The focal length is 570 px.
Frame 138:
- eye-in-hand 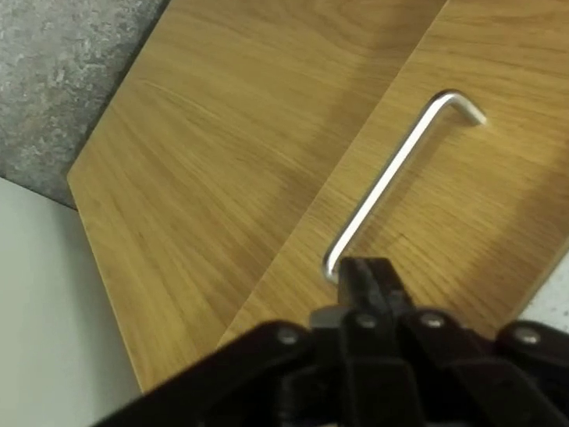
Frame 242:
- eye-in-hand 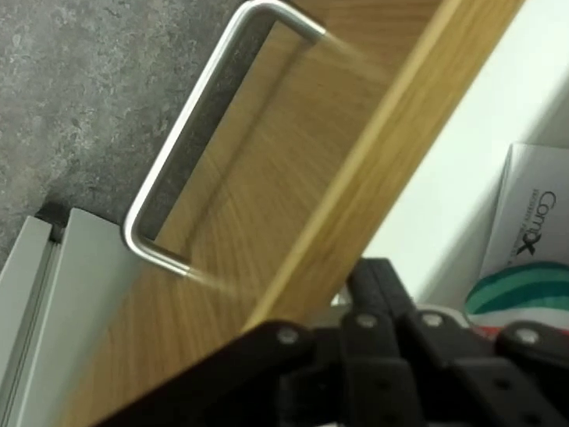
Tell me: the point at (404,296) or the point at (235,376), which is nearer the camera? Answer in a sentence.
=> That would be the point at (235,376).
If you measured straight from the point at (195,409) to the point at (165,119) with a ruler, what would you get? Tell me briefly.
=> Just about 89.8 cm.
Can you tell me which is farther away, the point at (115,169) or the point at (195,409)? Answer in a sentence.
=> The point at (115,169), it's more distant.
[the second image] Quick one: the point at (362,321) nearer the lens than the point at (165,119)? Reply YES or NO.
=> YES
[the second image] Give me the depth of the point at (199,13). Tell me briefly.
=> 91.6 cm.
